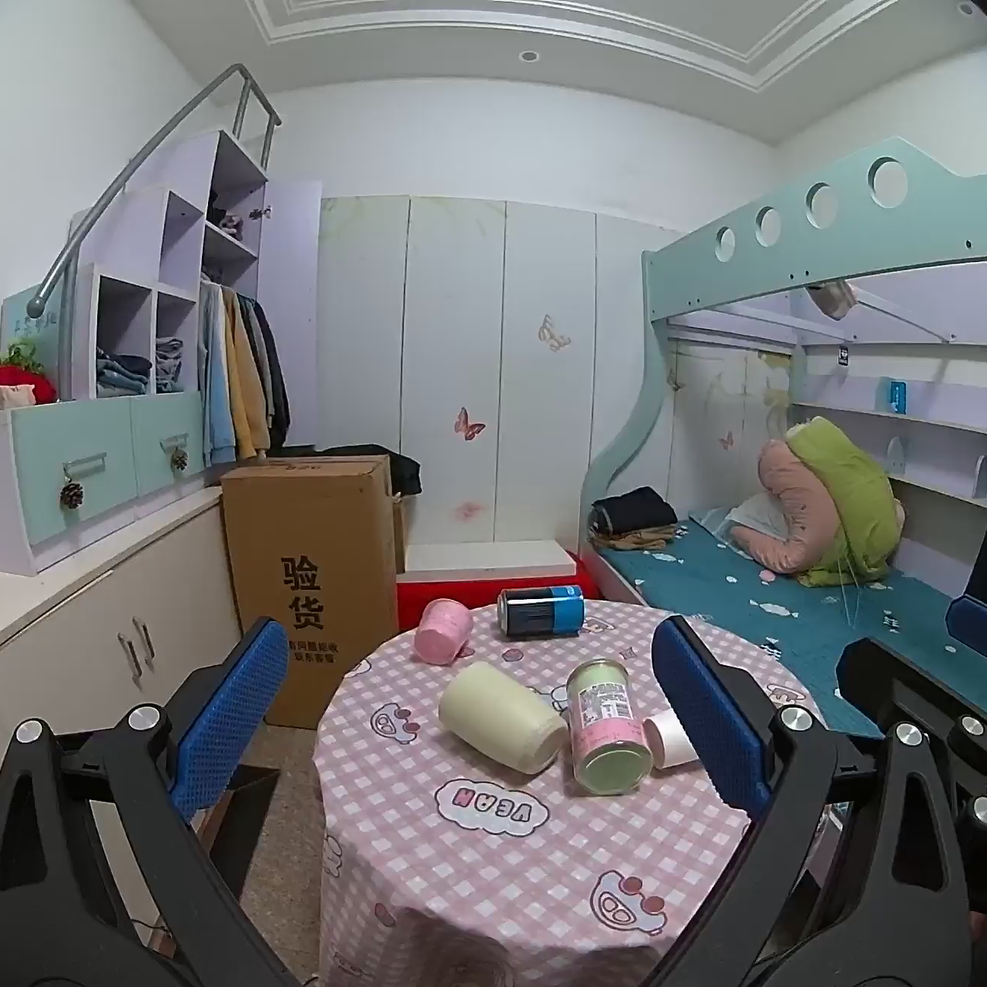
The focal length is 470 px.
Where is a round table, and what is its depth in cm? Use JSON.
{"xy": [469, 858], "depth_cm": 27.6}
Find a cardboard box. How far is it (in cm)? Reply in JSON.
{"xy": [310, 577], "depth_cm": 121.0}
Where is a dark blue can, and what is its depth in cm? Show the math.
Pixel: (541, 610)
Opposite edges: (497, 615), (584, 610)
Apparent size = sqrt((584 - 497)**2 + (615 - 610)**2) = 87 px
Physical size ~ 11.8 cm
Depth = focal length * physical size / apparent size = 470 * 11.8 / 87 = 63.7 cm
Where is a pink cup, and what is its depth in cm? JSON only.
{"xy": [443, 630], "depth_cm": 55.2}
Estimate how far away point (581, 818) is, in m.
0.312
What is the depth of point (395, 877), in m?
0.254
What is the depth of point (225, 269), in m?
1.561
